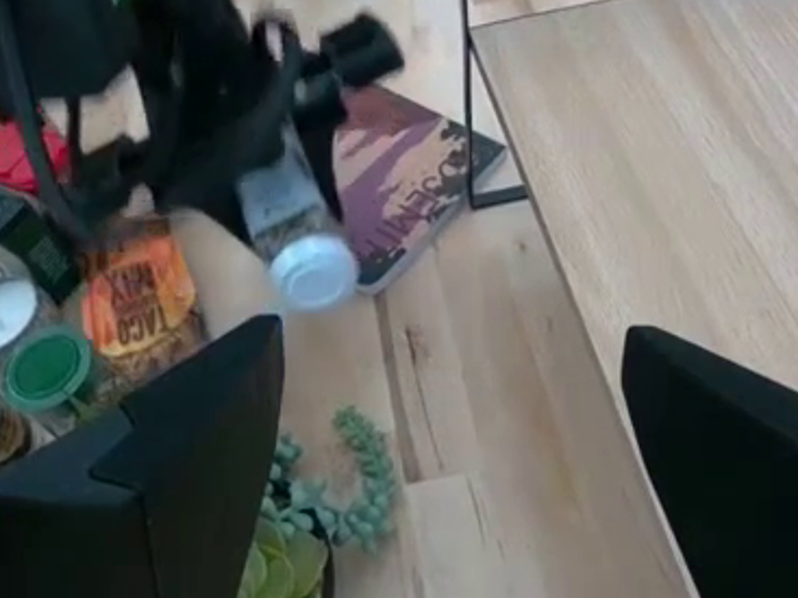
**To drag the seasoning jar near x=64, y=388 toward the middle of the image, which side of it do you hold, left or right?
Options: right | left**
right

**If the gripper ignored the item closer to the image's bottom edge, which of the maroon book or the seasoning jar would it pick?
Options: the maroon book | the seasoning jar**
the maroon book

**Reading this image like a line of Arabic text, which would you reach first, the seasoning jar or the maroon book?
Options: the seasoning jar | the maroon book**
the maroon book

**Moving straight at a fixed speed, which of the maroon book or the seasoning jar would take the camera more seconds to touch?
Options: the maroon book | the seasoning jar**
the maroon book

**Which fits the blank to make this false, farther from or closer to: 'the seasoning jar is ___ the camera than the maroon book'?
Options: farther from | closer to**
farther from

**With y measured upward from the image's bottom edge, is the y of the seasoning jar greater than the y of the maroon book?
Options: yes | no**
no

